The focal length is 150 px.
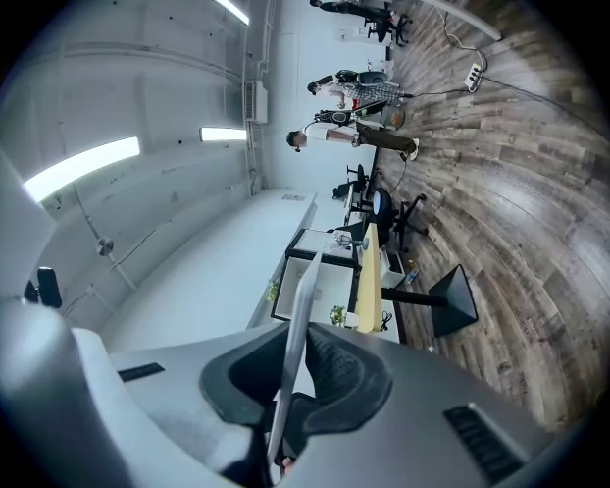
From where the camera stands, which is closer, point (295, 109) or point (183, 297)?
point (183, 297)

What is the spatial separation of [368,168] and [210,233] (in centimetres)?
344.6

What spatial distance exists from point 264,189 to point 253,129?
1.492 metres

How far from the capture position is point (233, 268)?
5.090ft

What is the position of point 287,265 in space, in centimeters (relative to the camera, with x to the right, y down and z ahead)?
(-11.0, 13.9, 93.9)

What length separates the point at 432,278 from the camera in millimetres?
992

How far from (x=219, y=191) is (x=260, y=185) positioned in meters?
1.364

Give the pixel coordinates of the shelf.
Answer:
(294, 335)

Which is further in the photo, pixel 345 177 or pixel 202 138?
pixel 345 177

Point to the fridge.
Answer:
(317, 275)

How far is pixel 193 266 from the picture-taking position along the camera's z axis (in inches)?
59.50

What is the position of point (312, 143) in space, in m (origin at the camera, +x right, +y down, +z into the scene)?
(0.171, -2.255, 2.993)

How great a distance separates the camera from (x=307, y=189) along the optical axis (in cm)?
363.5

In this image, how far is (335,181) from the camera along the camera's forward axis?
3377mm

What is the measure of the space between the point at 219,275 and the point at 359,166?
3.307 metres

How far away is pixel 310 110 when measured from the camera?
8.531 feet

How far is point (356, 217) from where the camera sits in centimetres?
295.8

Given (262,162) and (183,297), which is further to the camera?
(262,162)

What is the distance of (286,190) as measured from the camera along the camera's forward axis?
3.670 metres
